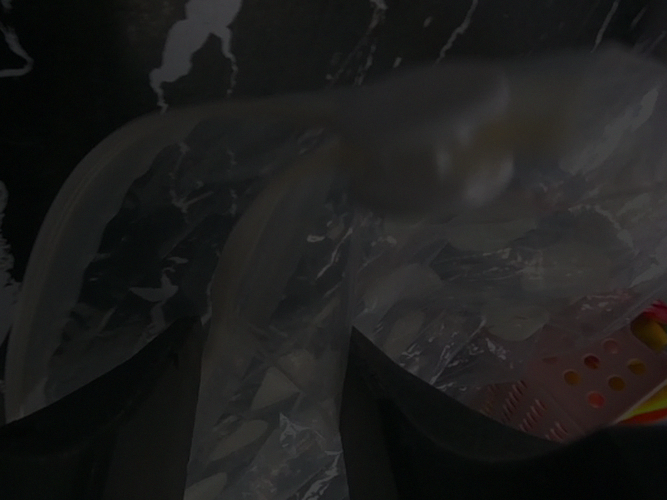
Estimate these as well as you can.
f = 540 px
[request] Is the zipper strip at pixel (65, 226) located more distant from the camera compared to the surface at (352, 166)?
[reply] no
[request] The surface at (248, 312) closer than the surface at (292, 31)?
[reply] no
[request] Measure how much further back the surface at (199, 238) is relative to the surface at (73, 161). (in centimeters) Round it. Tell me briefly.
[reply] Depth difference is 4 cm.
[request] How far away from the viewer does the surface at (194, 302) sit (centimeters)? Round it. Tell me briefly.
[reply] I'd say 14 cm.
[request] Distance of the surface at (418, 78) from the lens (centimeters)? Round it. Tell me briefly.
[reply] Somewhere near 13 cm.
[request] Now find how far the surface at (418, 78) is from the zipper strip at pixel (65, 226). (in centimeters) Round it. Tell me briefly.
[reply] Around 8 cm.
